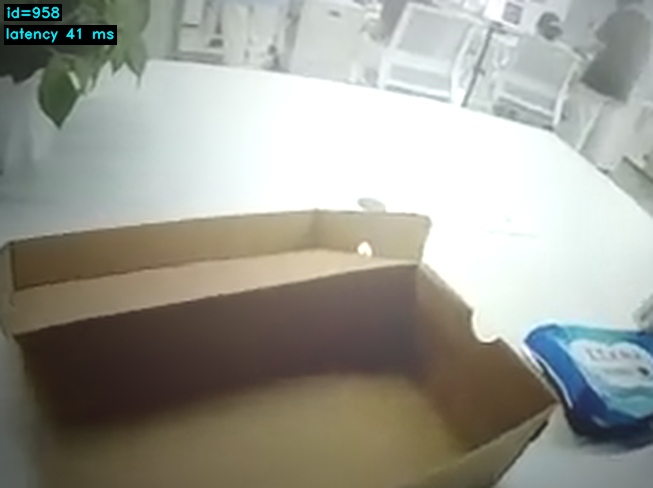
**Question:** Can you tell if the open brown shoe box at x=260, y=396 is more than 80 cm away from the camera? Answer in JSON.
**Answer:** {"answer": false}

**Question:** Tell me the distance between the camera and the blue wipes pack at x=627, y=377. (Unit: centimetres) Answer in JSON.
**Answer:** {"answer_cm": 38.9}

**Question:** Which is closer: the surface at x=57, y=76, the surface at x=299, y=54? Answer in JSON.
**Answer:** {"answer": "surface at x=57, y=76"}

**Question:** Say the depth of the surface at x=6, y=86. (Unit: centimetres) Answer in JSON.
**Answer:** {"answer_cm": 45.5}

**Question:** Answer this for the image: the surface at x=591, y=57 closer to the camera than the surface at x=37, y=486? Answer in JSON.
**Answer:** {"answer": false}

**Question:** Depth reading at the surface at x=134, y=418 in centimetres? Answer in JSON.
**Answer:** {"answer_cm": 30.8}

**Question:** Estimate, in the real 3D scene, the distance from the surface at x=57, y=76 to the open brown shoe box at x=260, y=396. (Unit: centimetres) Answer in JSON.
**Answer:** {"answer_cm": 36.1}

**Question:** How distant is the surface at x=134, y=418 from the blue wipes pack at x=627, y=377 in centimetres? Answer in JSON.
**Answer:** {"answer_cm": 40.5}

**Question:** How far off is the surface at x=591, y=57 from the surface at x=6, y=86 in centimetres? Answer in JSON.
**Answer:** {"answer_cm": 344.0}

